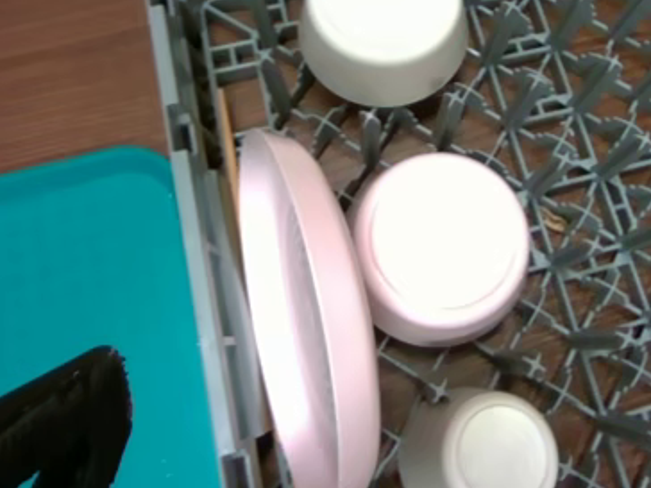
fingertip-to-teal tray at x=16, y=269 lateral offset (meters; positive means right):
-0.267
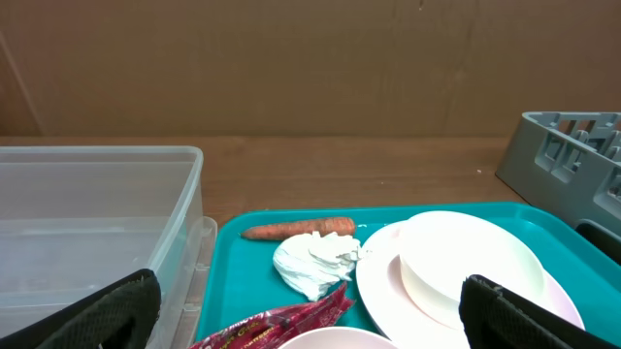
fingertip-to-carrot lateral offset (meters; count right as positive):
-0.040
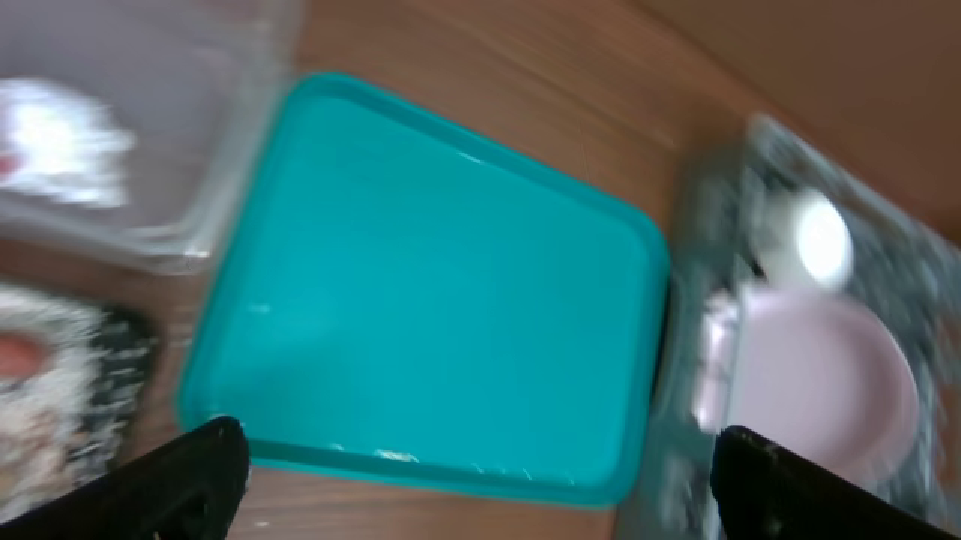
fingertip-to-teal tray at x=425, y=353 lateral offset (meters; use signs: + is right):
-0.048
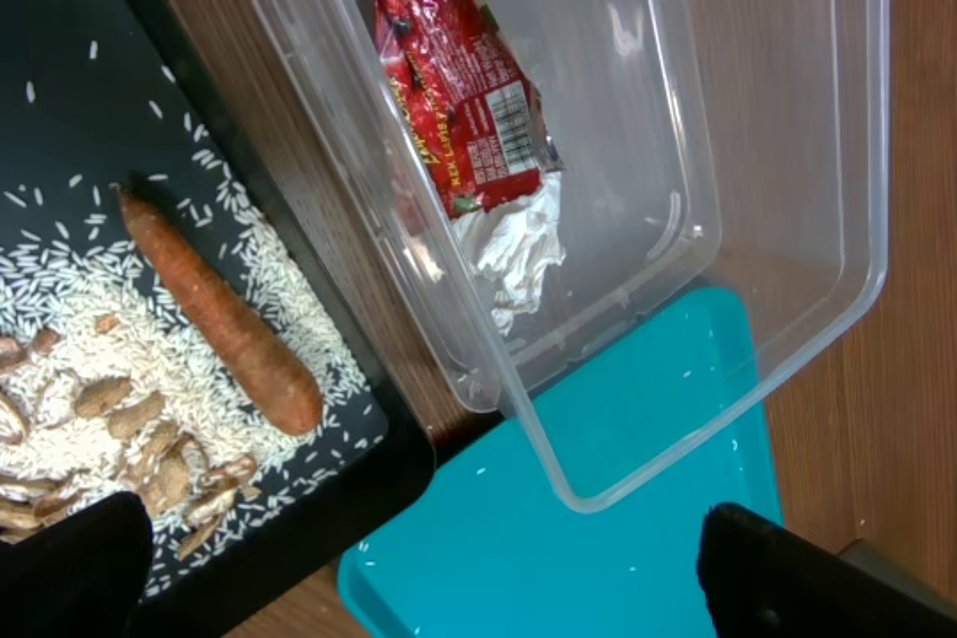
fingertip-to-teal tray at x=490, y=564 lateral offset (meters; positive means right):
0.041
